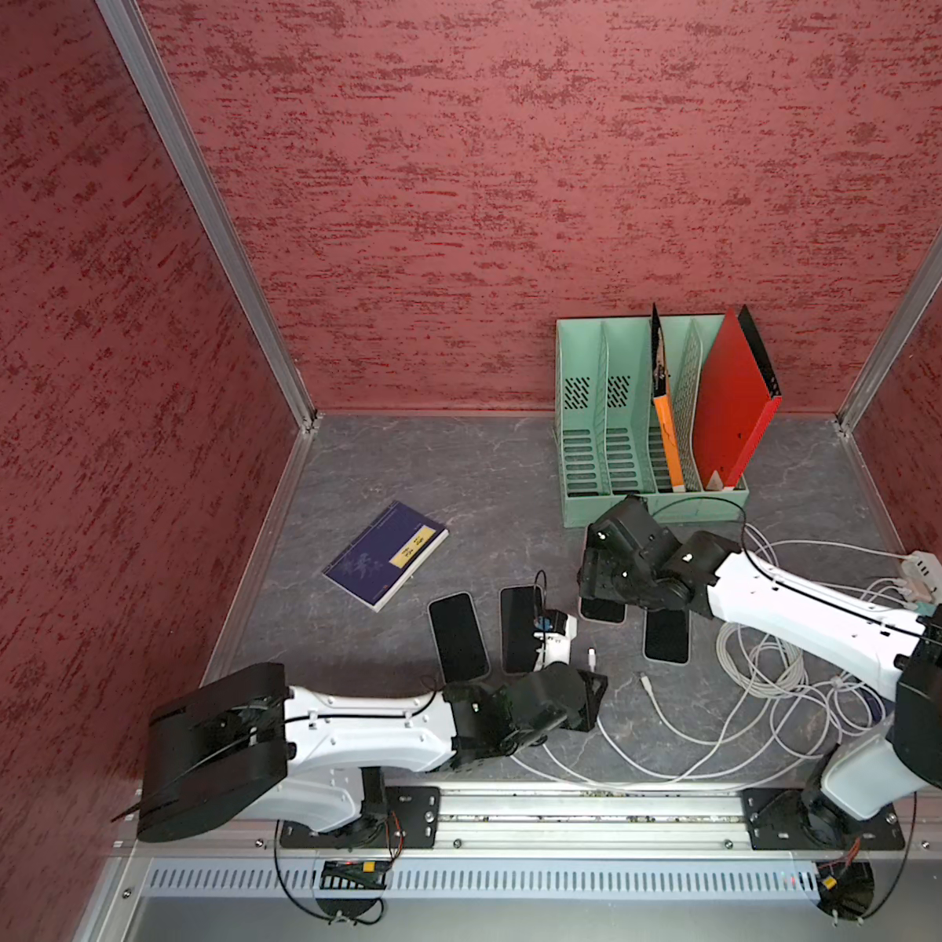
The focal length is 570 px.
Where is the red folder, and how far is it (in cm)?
(729, 398), 99.9 cm
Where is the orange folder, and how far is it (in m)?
(659, 359), 0.901 m
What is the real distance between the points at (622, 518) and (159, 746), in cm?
46.4
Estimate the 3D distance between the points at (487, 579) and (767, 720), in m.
0.487
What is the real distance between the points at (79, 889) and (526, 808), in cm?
54.1
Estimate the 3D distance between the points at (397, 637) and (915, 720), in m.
0.718
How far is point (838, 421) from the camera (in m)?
1.266
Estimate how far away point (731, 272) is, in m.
1.006
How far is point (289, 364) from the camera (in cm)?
113.9
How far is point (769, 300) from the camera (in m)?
1.047
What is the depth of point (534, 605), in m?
0.950
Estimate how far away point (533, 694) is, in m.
0.598
